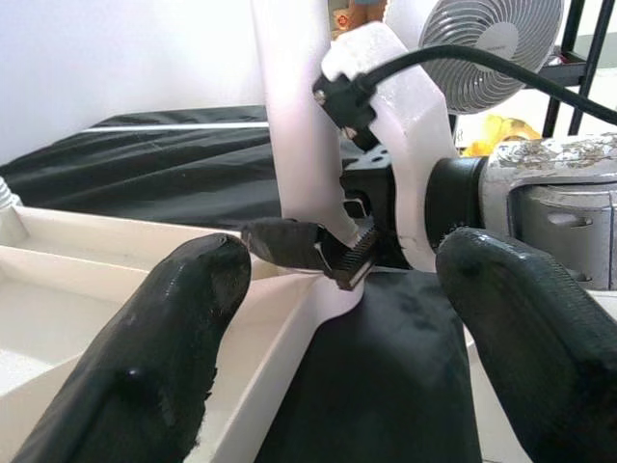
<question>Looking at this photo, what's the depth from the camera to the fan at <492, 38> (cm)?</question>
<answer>48.1 centimeters</answer>
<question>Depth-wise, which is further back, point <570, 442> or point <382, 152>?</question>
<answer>Point <382, 152></answer>
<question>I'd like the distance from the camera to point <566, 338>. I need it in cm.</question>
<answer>5.9 centimeters</answer>
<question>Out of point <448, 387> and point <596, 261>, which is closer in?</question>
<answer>Point <596, 261></answer>
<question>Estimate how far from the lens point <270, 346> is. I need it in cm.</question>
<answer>17.4 centimeters</answer>
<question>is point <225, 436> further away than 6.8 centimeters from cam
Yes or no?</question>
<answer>Yes</answer>
